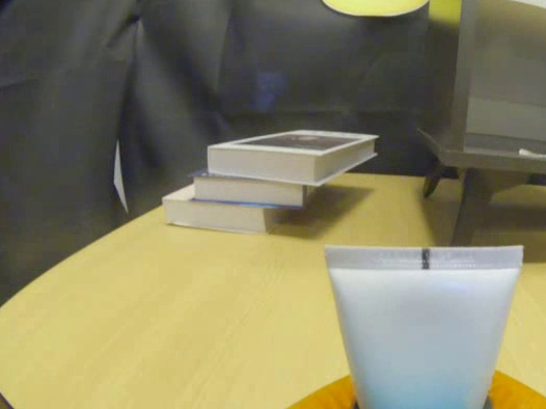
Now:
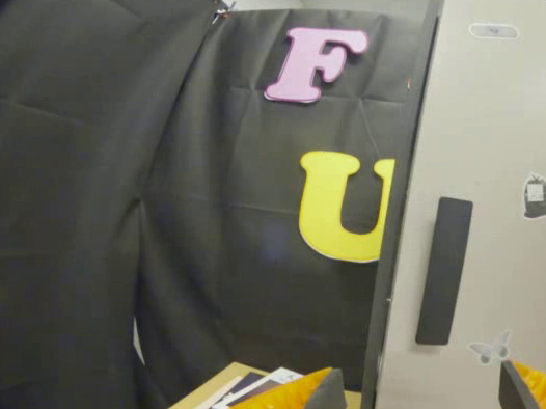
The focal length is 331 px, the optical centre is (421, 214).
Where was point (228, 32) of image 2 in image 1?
out of view
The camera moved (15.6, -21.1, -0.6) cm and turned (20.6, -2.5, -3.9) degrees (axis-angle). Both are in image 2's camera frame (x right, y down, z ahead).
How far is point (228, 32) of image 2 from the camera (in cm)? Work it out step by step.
Match in image 1: out of view, so can't triangulate
Depth ≈ 75.6 cm
